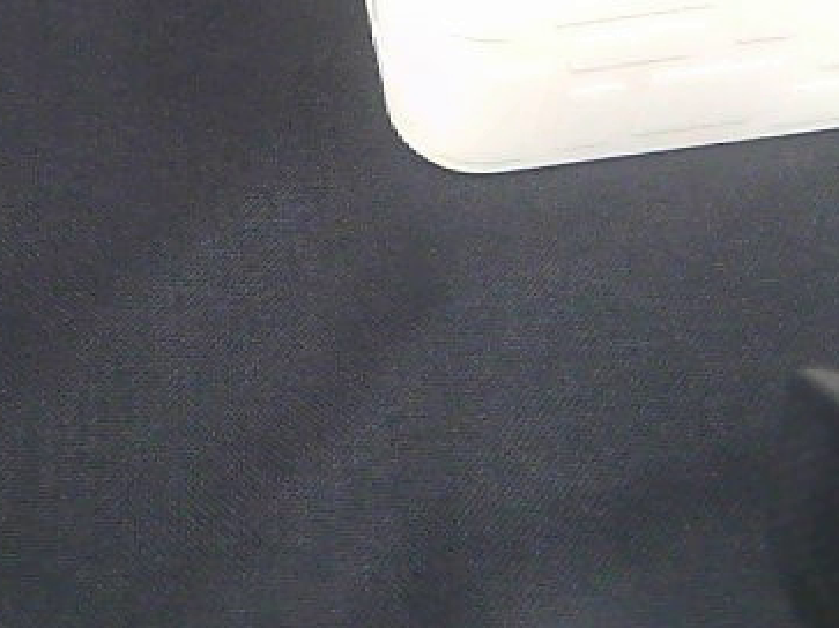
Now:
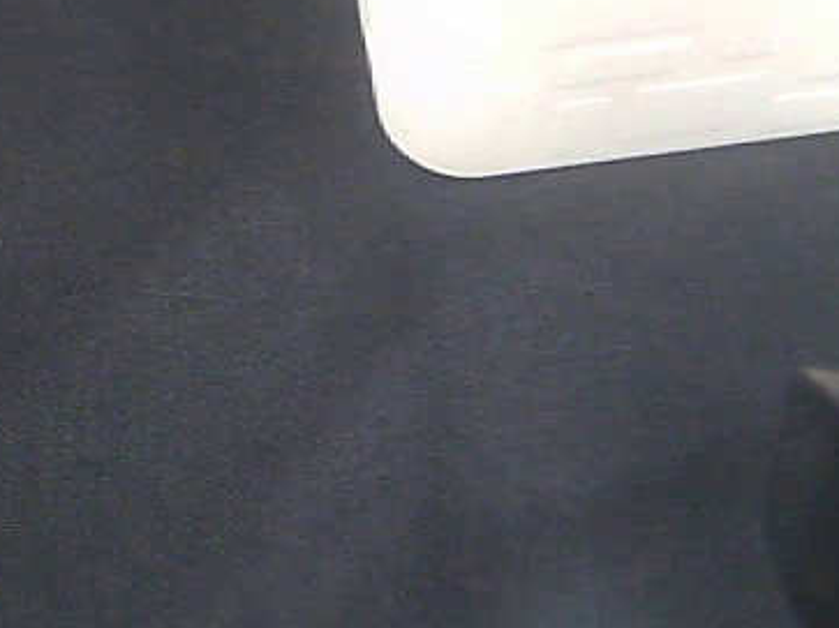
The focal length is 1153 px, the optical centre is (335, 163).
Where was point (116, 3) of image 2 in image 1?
[122, 5]
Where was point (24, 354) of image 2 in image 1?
[24, 353]
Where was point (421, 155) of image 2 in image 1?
[431, 151]
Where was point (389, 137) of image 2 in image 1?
[398, 133]
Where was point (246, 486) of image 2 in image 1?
[252, 485]
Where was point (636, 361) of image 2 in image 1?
[655, 357]
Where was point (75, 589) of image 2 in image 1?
[74, 593]
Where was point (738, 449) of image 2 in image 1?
[763, 446]
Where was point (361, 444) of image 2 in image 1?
[372, 443]
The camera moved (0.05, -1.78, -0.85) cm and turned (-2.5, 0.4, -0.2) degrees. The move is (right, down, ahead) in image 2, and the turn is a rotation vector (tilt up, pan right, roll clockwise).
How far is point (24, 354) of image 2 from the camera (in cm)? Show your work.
In image 1: (24, 353)
Lens distortion: small
Without the rotation = (24, 353) rotated by (2.5, -0.4, 0.2) degrees = (17, 301)
Shift in y = 301 - 354 = -53 px
Pixels from centre = 301 - 163 = 138 px
Depth = (focal length * move down - pixels from centre * move ahead) / shift = (1153 * (-1.78) - 138 * (-0.85)) / (-53) = (-2052.34 - (-117.3)) / (-53) = -1935.04 / (-53) = 36.5 cm
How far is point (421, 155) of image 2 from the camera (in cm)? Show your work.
In image 1: (431, 151)
Lens distortion: small
Without the rotation = (431, 151) rotated by (2.5, -0.4, 0.2) degrees = (423, 101)
Shift in y = 101 - 155 = -54 px
Pixels from centre = 101 - 163 = -62 px
Depth = (focal length * move down - pixels from centre * move ahead) / shift = (1153 * (-1.78) - (-62) * (-0.85)) / (-54) = (-2052.34 - 52.7) / (-54) = -2105.04 / (-54) = 39.0 cm
